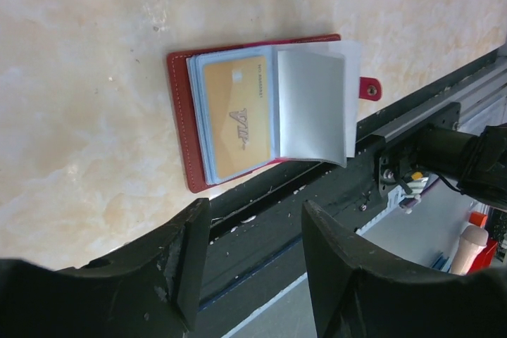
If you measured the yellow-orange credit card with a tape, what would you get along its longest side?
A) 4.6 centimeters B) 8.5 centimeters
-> B)
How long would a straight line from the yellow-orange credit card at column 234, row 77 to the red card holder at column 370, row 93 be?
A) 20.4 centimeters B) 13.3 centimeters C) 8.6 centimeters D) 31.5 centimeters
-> B)
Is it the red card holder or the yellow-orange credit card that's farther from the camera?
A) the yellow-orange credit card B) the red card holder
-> B)
